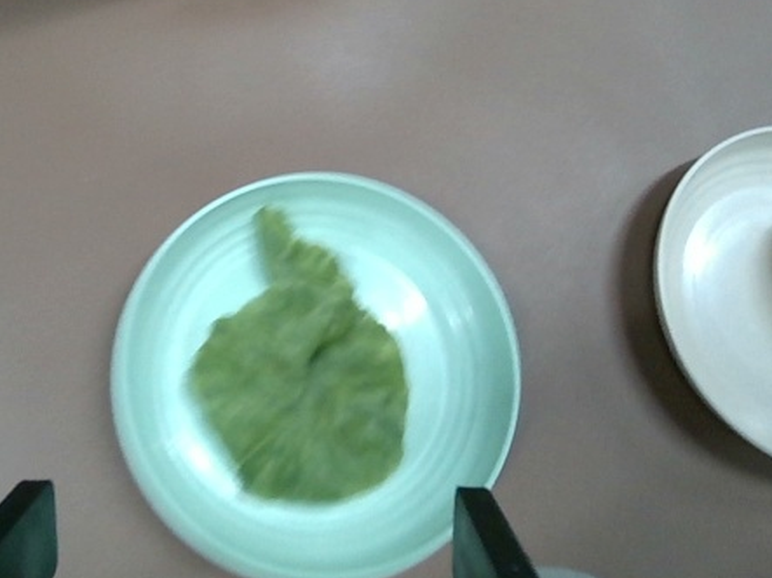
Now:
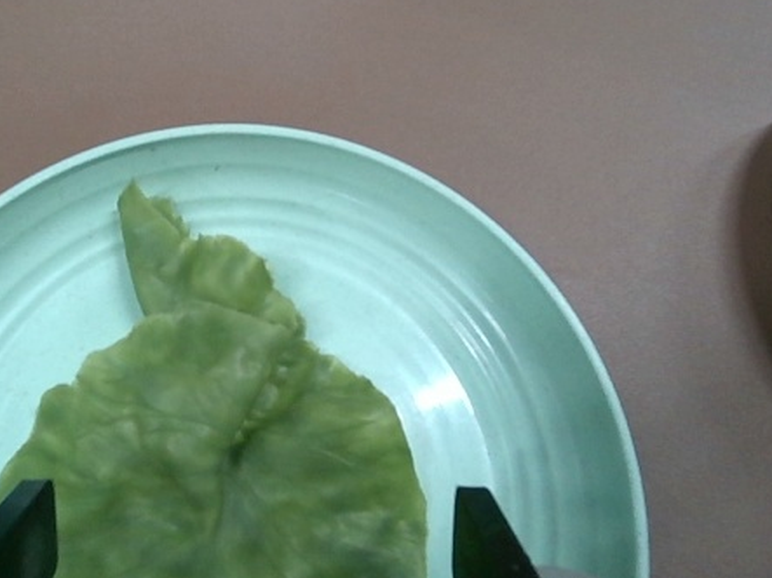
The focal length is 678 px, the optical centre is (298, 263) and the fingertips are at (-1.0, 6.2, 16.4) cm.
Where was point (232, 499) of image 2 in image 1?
[311, 380]
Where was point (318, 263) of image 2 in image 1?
[364, 253]
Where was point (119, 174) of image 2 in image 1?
[256, 199]
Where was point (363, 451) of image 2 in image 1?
[378, 363]
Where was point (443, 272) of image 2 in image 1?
[435, 266]
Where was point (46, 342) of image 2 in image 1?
[215, 291]
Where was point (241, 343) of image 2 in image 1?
[320, 303]
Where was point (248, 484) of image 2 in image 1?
[319, 373]
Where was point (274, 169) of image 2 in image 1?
[344, 199]
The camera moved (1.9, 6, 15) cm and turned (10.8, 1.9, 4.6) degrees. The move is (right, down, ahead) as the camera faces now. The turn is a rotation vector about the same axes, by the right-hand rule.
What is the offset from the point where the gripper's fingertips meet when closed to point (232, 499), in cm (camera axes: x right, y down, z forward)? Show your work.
Same point in image 1: (311, 380)
Lens distortion: small
Without the rotation = (311, 380) rotated by (-10.8, -1.9, -4.6) degrees = (304, 517)
Parallax in x = 304 - 232 = 72 px
Pixels from centre = 304 - 298 = 6 px
Depth = (focal length * move right - pixels from centre * move ahead) / parallax = (678 * 1.9 - 6 * 15) / 72 = (1288.2 - 90) / 72 = 1198.2 / 72 = 16.6 cm
Right of the camera = (x - centre x) * depth / focal length = (232 - 298) * 16.6 / 678 = -1.6 cm
Down from the camera = (y - centre y) * depth / focal length = (499 - 263) * 16.6 / 678 = 5.8 cm
Offset = (right, down, depth) - fingertips = (-1.6, 5.8, 16.6) - (-1.0, 6.2, 16.4) = (-0.6, -0.4, 0.2) cm
If I closed now, would that point be between the fingertips? yes
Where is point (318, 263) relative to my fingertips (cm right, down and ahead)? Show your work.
Same point in image 1: (364, 253)
Lens distortion: small
Without the rotation = (364, 253) rotated by (-10.8, -1.9, -4.6) degrees = (346, 377)
Parallax in y = 377 - 263 = 114 px
Pixels from centre = 377 - 263 = 114 px
Depth = (focal length * move down - pixels from centre * move ahead) / parallax = (678 * 6 - 114 * 15) / 114 = (4068 - 1710) / 114 = 2358 / 114 = 20.7 cm
Right of the camera = (x - centre x) * depth / focal length = (318 - 298) * 20.7 / 678 = 0.6 cm
Down from the camera = (y - centre y) * depth / focal length = (263 - 263) * 20.7 / 678 = 0.0 cm
Offset = (right, down, depth) - fingertips = (0.6, 0.0, 20.7) - (-1.0, 6.2, 16.4) = (1.6, -6.2, 4.3) cm
If I closed now, would that point be between the fingertips? no
